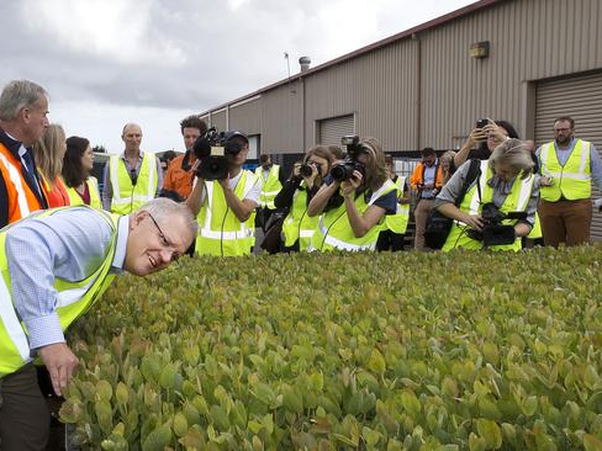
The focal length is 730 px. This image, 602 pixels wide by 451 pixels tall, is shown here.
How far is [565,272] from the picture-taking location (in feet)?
13.8

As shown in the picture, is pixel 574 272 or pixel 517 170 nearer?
pixel 574 272

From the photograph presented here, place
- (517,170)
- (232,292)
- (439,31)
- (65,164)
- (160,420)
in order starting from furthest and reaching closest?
(439,31)
(65,164)
(517,170)
(232,292)
(160,420)

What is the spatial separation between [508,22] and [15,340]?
14.9 meters

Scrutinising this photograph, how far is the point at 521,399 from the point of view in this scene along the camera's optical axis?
190cm

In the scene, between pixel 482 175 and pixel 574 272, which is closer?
pixel 574 272

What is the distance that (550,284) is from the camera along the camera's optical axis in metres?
3.92

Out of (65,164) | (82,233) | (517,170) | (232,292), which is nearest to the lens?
(82,233)

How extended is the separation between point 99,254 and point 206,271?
6.68 ft

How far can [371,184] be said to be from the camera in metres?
5.43

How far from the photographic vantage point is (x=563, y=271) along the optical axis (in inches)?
169

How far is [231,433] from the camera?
177 cm

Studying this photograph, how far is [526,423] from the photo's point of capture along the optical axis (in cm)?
182

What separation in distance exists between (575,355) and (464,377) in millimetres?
404

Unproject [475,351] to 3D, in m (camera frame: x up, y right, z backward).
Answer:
(-0.40, 0.55, -2.35)

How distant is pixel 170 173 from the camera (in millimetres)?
7183

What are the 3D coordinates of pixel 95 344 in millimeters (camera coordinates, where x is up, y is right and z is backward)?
(-445, -767, -2705)

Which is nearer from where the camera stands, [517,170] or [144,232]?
[144,232]

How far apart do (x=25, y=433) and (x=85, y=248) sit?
76cm

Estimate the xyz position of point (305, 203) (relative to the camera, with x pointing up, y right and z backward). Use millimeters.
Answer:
(180, 35, -6139)

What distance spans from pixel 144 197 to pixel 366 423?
5.93 m

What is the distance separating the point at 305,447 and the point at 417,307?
5.43 feet

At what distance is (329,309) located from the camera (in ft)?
10.4
